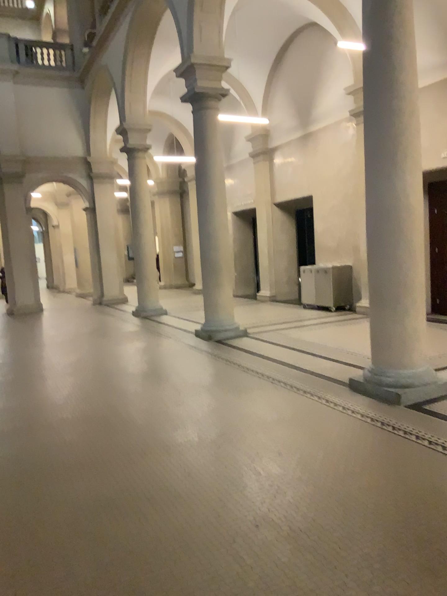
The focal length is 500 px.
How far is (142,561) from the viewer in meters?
2.52

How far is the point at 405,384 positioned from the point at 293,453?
165cm

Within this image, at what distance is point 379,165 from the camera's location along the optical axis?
186 inches

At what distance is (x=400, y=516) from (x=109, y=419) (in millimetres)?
2750

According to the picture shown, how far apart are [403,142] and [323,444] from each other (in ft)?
9.51

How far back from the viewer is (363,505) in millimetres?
2918

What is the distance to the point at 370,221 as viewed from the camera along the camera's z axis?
483 cm

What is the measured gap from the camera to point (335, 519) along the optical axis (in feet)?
9.15

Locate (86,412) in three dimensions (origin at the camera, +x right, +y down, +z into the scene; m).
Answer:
(-1.33, 1.18, 4.83)

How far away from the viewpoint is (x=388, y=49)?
4.60 meters

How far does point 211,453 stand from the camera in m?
3.75

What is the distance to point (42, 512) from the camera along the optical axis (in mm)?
3061

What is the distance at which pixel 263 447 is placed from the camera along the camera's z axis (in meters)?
3.83

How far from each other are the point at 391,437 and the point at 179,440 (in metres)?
1.68

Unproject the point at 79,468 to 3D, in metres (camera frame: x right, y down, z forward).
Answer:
(-1.06, 1.30, 3.65)

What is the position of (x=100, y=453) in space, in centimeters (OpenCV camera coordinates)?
(-96, 127, 387)

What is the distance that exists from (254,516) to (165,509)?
0.54 meters
